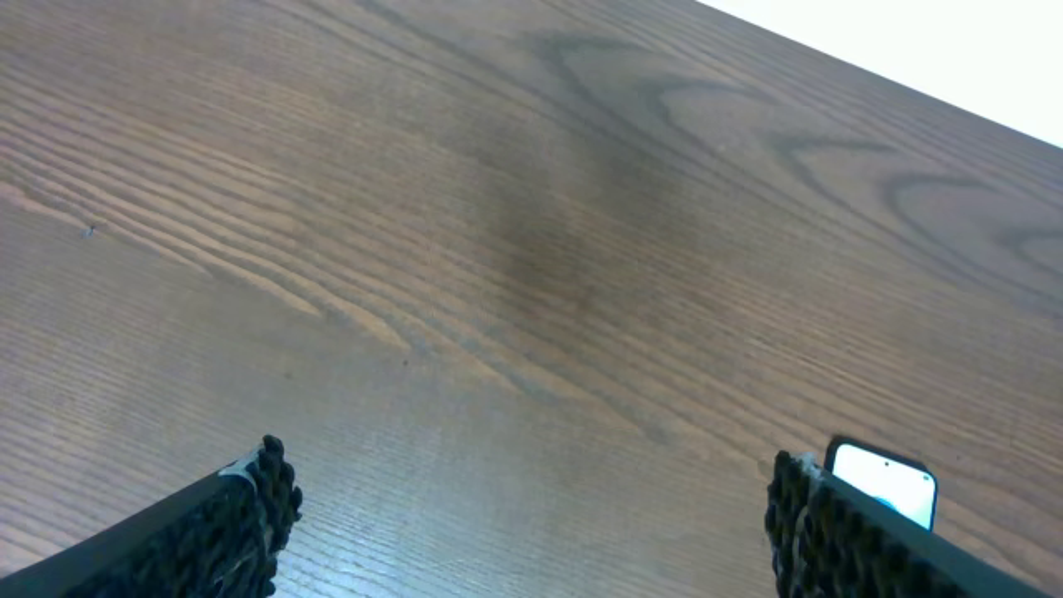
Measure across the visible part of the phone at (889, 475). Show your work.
Real span ~ 7.6 cm
Endpoints: (831, 442), (936, 503)
Apparent span = sqrt((936 - 831)**2 + (503 - 442)**2) = 121 px
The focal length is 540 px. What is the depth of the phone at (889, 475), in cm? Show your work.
Depth = focal length * real span / apparent span = 540 * 7.6 / 121 = 33.9 cm
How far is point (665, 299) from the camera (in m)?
0.376
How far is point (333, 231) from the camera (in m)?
0.359
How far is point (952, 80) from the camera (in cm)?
43.6
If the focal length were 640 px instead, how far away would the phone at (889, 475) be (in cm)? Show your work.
Depth = focal length * real span / apparent span = 640 * 7.6 / 121 = 40.2 cm
